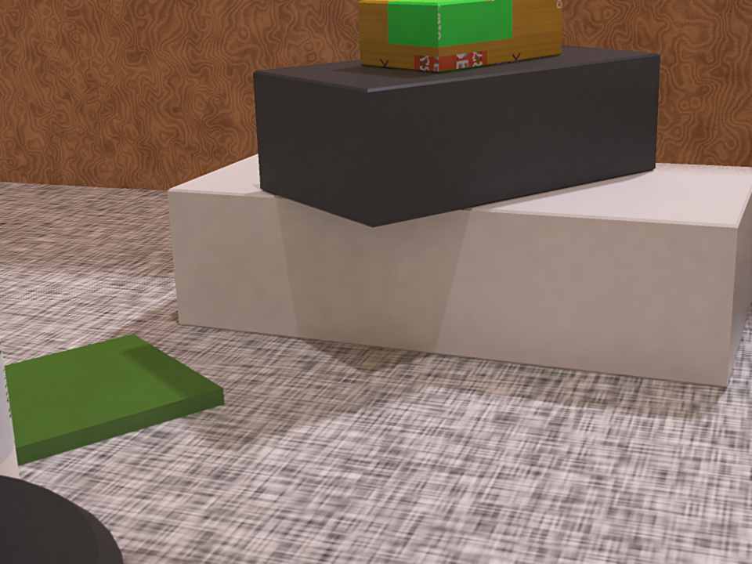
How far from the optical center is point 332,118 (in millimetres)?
345

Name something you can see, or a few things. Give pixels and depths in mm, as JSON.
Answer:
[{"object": "box", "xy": [453, 131], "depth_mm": 348}]

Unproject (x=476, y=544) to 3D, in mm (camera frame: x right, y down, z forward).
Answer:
(24, 61, 262)

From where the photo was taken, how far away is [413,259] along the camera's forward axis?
0.37m

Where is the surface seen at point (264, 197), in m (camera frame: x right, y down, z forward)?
(-0.039, -0.029, 0.387)

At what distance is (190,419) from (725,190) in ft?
0.62

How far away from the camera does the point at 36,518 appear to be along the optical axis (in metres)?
0.21

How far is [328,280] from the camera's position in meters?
0.39

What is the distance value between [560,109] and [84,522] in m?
0.23

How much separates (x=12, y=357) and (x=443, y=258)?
0.15 metres

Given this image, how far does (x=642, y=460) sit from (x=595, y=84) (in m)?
0.14

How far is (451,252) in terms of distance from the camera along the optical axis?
1.201 feet

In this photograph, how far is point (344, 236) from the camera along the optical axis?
38.0 centimetres

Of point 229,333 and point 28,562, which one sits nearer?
point 28,562

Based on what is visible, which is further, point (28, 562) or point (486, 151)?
point (486, 151)

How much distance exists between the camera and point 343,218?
1.239 feet

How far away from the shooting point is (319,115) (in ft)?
1.15

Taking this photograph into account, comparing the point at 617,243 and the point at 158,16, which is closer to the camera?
the point at 617,243
